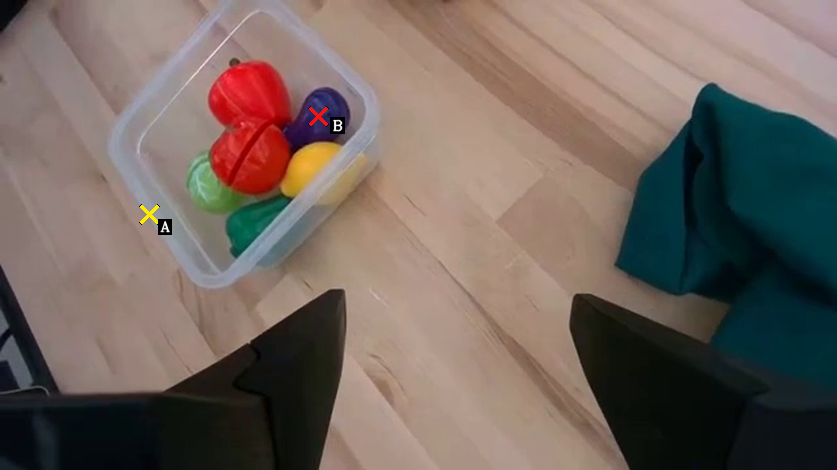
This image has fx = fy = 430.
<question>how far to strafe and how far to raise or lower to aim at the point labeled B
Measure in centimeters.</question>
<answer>8.2 centimeters to the left and 3.2 centimeters up.</answer>
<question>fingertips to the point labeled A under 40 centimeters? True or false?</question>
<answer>true</answer>
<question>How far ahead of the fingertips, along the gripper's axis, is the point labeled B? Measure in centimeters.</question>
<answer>Estimated 22.1 centimeters.</answer>
